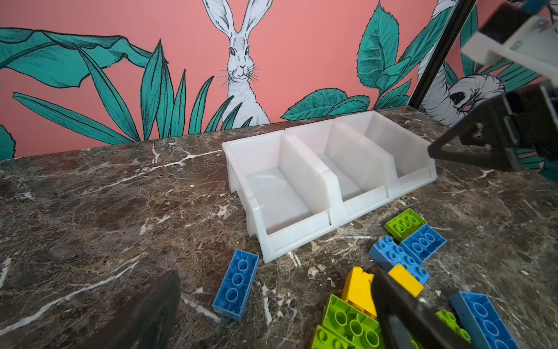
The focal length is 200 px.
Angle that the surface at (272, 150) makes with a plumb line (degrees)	1
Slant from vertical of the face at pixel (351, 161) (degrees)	3
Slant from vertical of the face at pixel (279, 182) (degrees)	89
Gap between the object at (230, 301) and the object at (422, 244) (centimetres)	20.1
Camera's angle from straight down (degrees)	48
